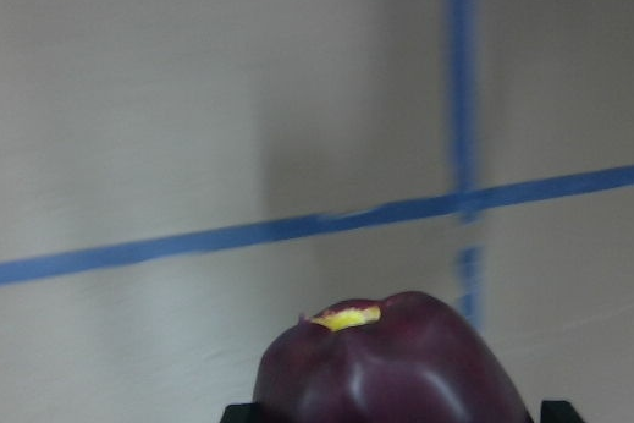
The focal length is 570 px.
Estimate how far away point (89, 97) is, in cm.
22.6
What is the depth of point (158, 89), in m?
0.229
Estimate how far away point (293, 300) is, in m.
0.259
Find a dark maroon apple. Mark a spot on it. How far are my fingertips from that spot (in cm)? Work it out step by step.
Where the fingertips would meet: at (395, 422), depth ≈ 16.0 cm
Dark maroon apple: at (392, 412), depth ≈ 14.0 cm
Forward = object depth − fingertip depth = 14.0 − 16.0 = -2.0 cm
Right of the fingertips ≈ -0.2 cm
Down from the fingertips ≈ -1.0 cm
Straight-line distance = √(forward² + right² + down²) = √((-2.0)² + (-0.2)² + (-1.0)²) = 2.2 cm
